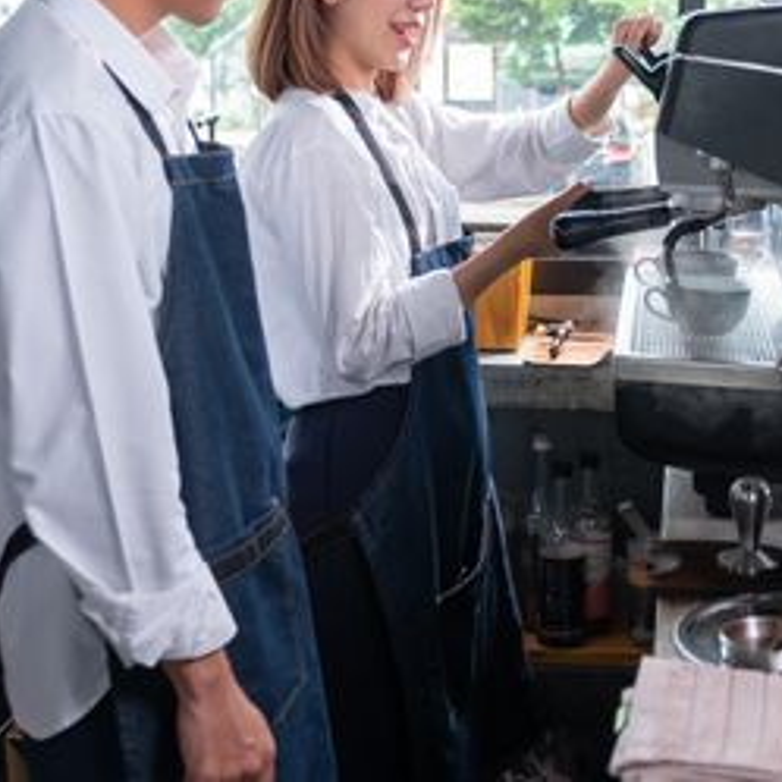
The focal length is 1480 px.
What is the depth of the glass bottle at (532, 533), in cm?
258.8
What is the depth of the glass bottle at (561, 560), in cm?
247.1
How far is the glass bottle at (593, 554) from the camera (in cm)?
251.6
